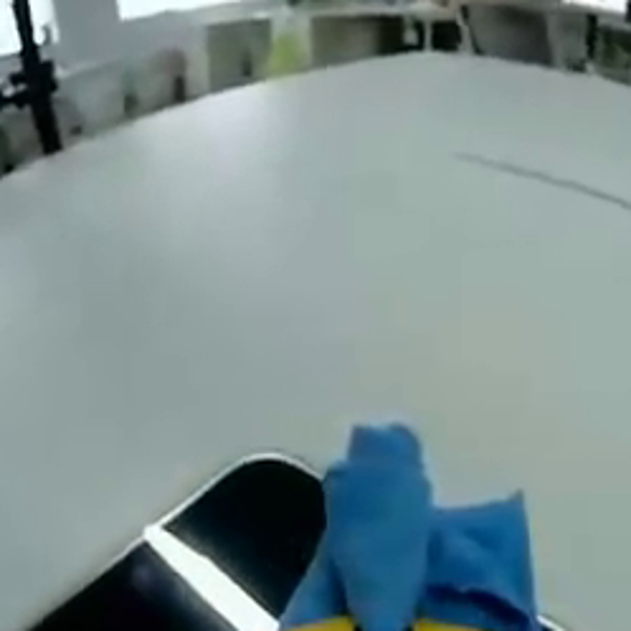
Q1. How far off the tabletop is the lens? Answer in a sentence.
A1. The lens's height over the tabletop is 14.2 centimeters.

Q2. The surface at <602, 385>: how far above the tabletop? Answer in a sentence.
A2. The surface at <602, 385> is 0.0 centimeters above the tabletop.

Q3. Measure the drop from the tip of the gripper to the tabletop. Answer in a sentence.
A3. To bring its tips level with the tabletop, the hand must descend 1.5 centimeters.

